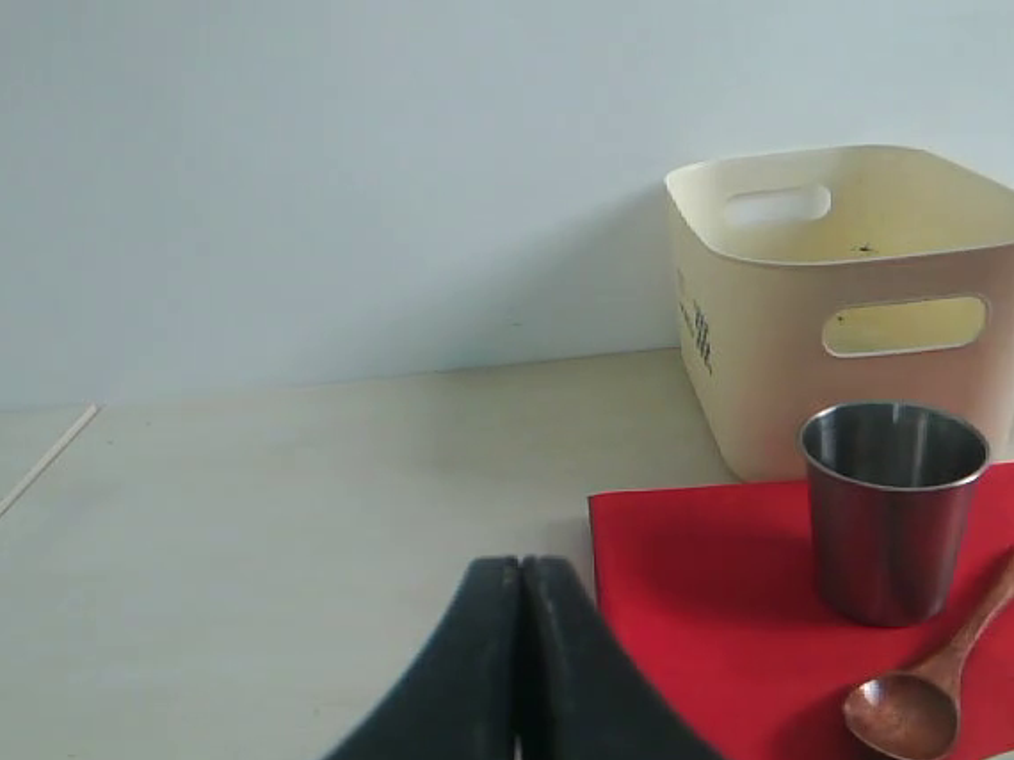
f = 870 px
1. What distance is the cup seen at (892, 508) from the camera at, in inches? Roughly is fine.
approx. 14 inches
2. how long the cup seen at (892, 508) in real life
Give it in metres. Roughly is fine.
approx. 0.10 metres
